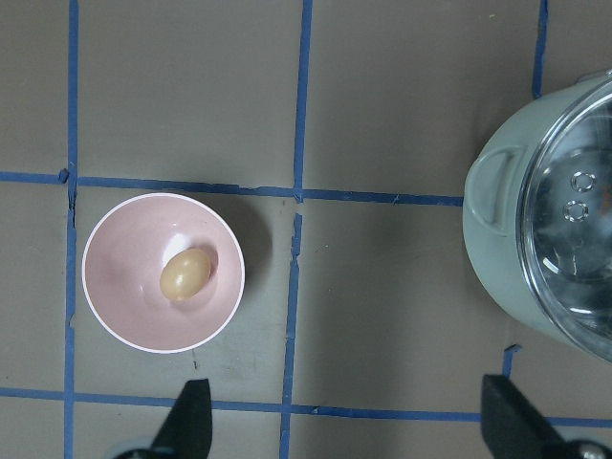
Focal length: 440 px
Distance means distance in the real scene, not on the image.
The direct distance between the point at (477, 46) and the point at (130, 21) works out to 14 in.
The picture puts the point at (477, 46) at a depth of 18 in.
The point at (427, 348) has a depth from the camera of 19 in.
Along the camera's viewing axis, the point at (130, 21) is 18 in out.
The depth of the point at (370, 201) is 18 in.
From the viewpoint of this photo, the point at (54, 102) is 18 in away.
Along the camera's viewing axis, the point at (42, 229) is 19 in out.
